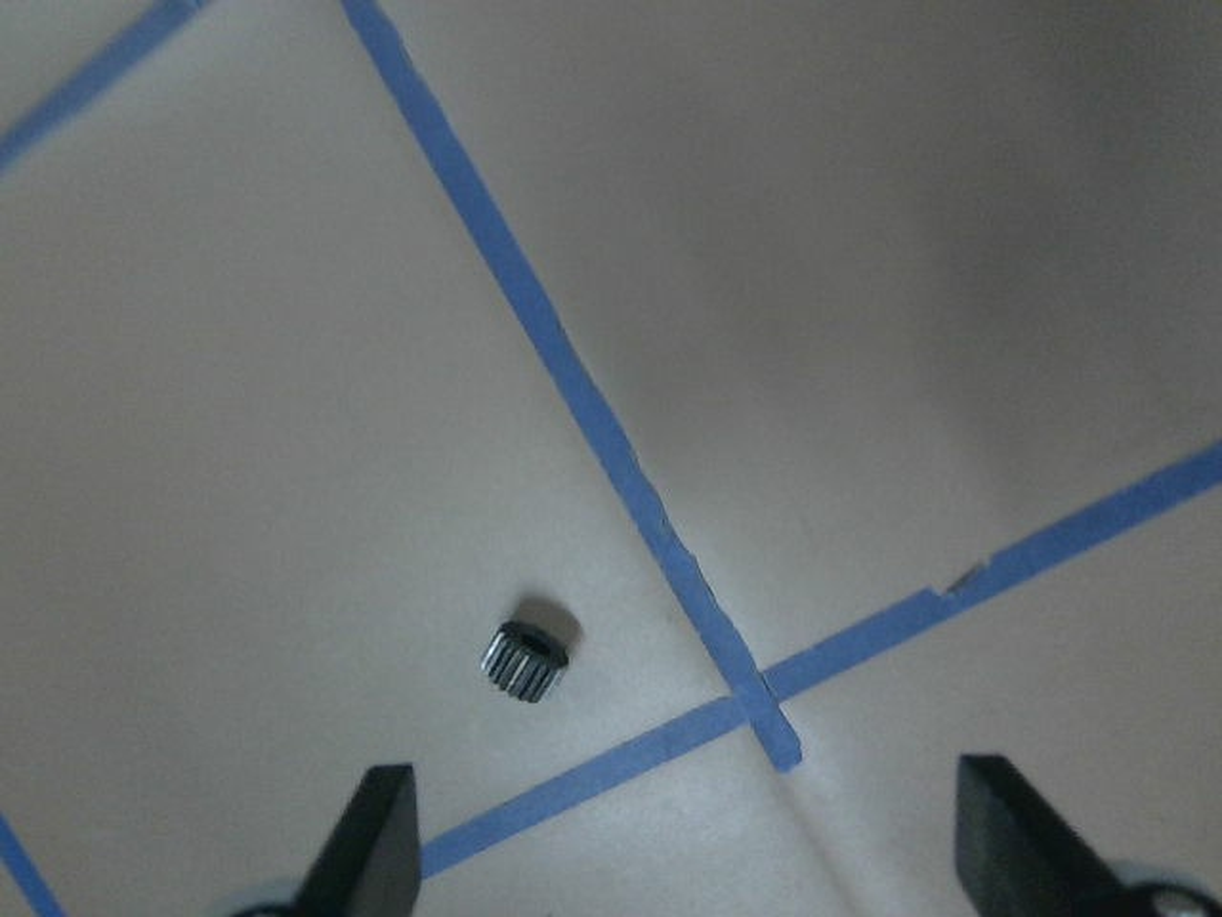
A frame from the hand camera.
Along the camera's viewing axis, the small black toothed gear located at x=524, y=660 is 247 millimetres out.
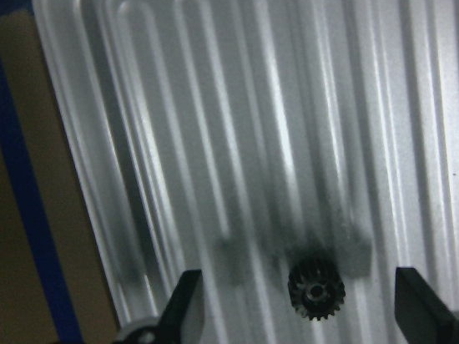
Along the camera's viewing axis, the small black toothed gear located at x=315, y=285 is 152 millimetres out.
